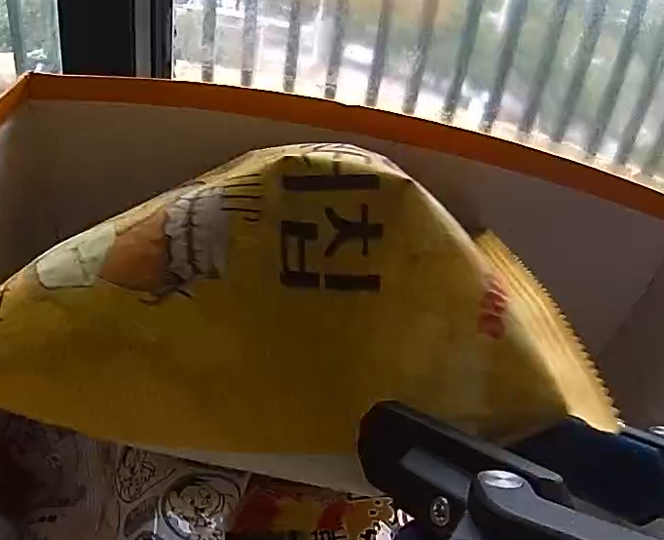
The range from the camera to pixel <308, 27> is 53.5 centimetres.
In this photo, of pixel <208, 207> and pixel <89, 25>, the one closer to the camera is pixel <208, 207>.
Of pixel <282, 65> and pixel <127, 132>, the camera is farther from pixel <282, 65>.
